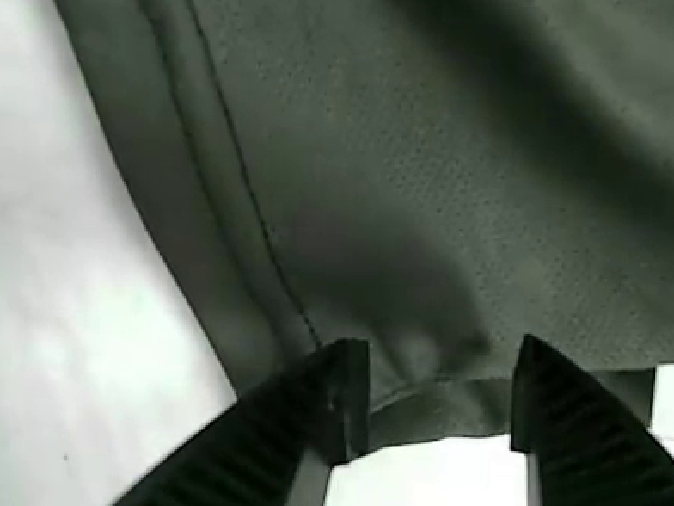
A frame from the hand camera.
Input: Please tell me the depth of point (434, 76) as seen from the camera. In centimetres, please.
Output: It's 13.2 centimetres away.
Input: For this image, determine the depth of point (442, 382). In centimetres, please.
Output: 15.1 centimetres, roughly.
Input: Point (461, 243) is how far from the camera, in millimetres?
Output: 139 millimetres from the camera.
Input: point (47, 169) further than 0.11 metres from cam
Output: yep
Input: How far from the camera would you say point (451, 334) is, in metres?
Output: Maybe 0.146 metres.
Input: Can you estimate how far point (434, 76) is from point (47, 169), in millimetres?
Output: I'd say 70 millimetres.
